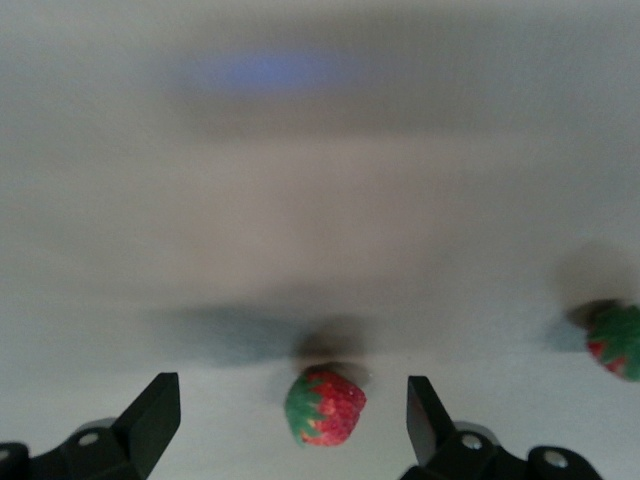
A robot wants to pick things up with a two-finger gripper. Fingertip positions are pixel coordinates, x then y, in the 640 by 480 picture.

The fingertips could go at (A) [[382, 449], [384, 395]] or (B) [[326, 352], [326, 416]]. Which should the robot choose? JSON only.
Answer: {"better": "B", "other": "misses"}

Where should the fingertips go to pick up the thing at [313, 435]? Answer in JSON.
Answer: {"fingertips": [[271, 346], [380, 417]]}

